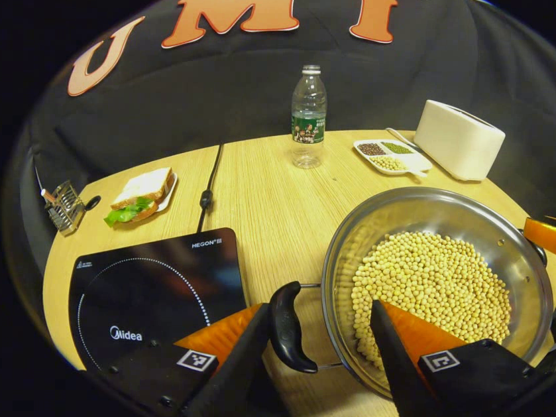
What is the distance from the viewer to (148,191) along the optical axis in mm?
327

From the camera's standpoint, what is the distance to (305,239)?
10.57 inches

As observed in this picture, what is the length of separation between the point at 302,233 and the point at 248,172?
0.668 ft

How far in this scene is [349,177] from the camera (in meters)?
0.369

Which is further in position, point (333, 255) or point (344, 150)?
point (344, 150)

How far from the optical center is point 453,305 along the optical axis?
146mm

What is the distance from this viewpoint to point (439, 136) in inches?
13.78

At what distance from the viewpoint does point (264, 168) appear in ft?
1.383

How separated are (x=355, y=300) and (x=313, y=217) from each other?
151 mm

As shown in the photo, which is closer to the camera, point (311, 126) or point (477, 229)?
point (477, 229)

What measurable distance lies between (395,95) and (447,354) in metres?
0.667

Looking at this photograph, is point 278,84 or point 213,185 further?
point 278,84

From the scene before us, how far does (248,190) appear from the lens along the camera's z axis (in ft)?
1.194

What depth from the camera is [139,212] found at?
310 mm

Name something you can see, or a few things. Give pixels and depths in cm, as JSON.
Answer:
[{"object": "induction cooktop", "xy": [154, 288], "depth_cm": 18.1}, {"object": "wooden table", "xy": [274, 201], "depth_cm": 33.4}, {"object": "pot", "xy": [436, 288], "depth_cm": 17.0}]

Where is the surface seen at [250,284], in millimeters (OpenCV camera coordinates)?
(-34, 95, 224)

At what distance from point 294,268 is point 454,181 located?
15.66 inches

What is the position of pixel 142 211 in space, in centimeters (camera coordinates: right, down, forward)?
(-23.7, 0.4, 31.2)
